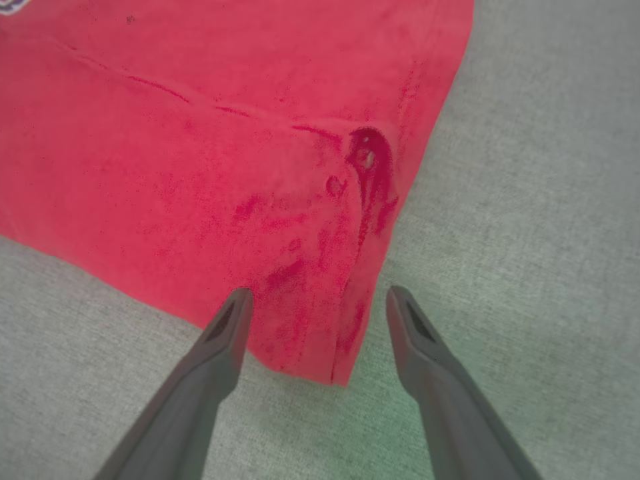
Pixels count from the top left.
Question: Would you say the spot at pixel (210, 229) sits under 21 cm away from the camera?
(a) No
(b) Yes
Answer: b

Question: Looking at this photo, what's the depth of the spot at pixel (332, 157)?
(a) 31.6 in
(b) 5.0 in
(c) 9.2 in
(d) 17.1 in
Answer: b

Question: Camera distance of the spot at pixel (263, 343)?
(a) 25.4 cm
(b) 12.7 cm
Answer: b

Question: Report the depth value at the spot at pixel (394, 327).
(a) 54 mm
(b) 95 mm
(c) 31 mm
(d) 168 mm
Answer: b

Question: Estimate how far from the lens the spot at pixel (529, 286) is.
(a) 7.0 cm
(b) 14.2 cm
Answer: b

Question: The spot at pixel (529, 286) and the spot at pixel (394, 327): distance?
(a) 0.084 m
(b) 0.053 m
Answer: a

